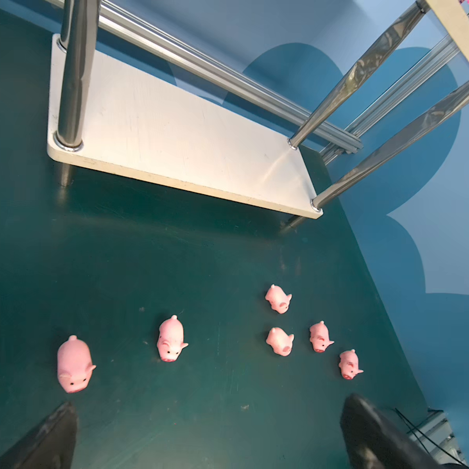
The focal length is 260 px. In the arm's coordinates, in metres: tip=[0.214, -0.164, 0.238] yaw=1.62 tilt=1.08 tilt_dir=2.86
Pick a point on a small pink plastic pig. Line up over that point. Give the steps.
Small pink plastic pig: at (74, 357)
Spot straight below the gripper: (86, 417)
Error right in the image ≈ -0.025 m
Error up in the image ≈ 0.047 m
Image right, in the arm's axes = (cos(yaw), sin(yaw)) = (cos(1.62), sin(1.62)) = (-0.049, 0.999)
Image up, in the arm's axes = (-sin(yaw), cos(yaw)) = (-0.999, -0.049)
Move = error right × image right + error up × image up = -0.025 × (-0.049, 0.999) + 0.047 × (-0.999, -0.049) = (-0.046, -0.027) m
New position = tip + move = (0.214, -0.164) + (-0.046, -0.027) = (0.168, -0.191) m
Distance to move = √((-0.046)² + (-0.027)²) = 0.053 m
Lined up already (within 0.02 m)? 0.053 ≥ 0.02, so no
